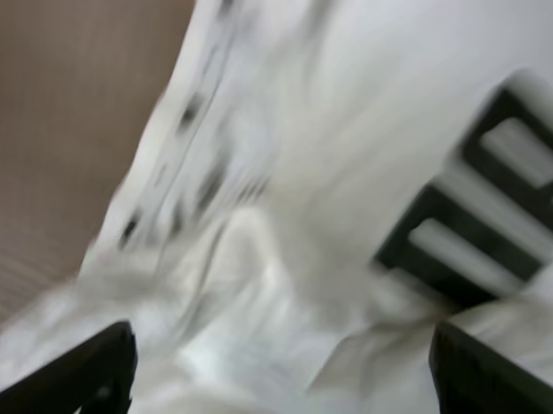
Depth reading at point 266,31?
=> 6.6 in
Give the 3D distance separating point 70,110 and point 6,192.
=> 1.9 in
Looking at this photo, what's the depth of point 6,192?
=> 6.7 in
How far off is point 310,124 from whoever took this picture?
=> 6.9 in
